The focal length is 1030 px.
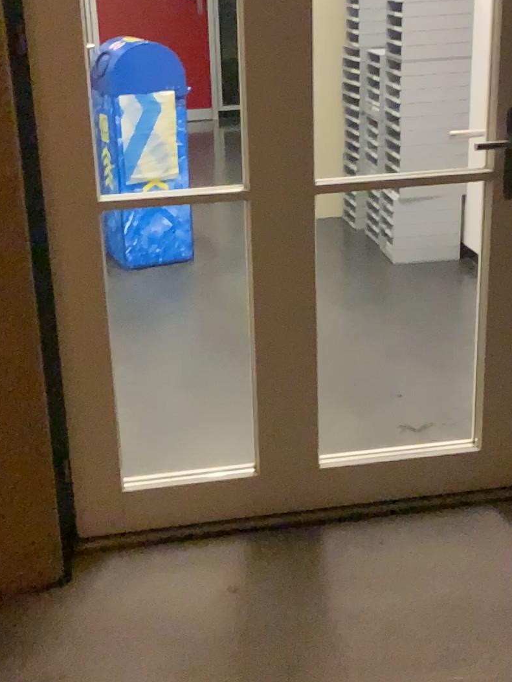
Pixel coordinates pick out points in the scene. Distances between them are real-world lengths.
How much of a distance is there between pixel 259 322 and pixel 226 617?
0.71 m

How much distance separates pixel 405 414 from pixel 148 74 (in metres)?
2.51

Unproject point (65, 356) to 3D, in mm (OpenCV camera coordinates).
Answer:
(-484, 38, 2628)

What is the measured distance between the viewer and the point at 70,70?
2.36 metres

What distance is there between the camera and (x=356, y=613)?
2.45m

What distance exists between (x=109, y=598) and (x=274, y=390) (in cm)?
66

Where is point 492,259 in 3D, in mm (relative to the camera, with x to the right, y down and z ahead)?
(612, -212, 2679)

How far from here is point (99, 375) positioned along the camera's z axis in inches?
105

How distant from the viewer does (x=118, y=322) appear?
4.12m

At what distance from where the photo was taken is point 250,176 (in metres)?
2.47

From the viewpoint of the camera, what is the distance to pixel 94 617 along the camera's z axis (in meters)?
2.47

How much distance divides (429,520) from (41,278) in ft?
3.99

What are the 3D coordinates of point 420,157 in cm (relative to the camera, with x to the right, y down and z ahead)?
(75, -84, 470)

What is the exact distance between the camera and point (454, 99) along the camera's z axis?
15.0ft

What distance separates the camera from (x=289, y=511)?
2817 millimetres

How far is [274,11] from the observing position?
2.33 m
